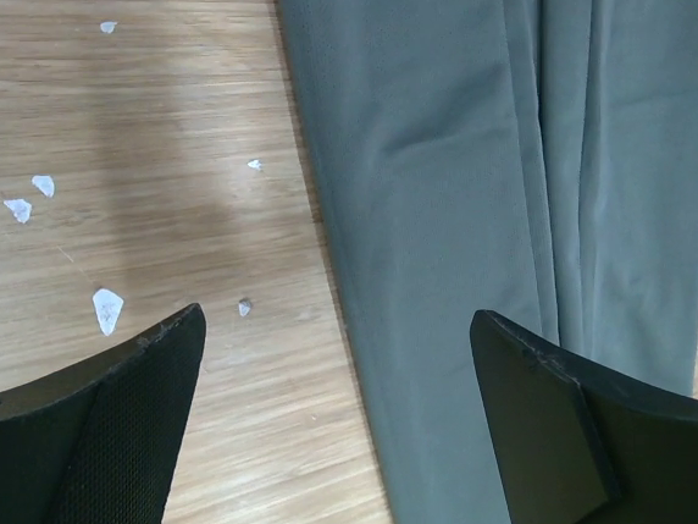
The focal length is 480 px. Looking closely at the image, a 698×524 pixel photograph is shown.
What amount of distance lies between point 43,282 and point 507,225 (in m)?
0.187

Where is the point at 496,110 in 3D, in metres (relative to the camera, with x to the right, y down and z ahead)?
(0.063, -0.065, 0.205)

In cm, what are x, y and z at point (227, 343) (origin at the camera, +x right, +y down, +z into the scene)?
(-4.7, 3.1, 18.4)

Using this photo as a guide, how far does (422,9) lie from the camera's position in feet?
0.593

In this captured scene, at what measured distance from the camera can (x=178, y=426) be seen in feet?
0.410

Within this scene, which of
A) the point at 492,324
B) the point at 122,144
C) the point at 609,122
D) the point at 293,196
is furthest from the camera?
the point at 609,122

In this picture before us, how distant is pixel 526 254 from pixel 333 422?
0.398ft

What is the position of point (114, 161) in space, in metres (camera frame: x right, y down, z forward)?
(-0.075, -0.032, 0.153)

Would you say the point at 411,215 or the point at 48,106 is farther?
the point at 411,215

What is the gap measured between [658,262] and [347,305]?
7.70 inches

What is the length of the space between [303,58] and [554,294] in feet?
0.562

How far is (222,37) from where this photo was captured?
0.156m

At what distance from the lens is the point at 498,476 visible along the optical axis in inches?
10.49

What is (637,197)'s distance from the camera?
0.831ft

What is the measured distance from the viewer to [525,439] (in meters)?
0.107

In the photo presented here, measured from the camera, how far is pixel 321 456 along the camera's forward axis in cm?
21.5

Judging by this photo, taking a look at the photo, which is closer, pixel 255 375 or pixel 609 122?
pixel 255 375

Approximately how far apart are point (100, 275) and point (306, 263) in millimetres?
73

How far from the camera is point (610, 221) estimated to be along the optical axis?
0.250m

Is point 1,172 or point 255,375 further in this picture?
point 255,375

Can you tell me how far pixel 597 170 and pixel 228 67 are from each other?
18.3cm

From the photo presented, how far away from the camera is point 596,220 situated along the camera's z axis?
0.245 m

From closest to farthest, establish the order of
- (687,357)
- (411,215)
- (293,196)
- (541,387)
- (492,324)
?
(541,387) < (492,324) < (293,196) < (411,215) < (687,357)
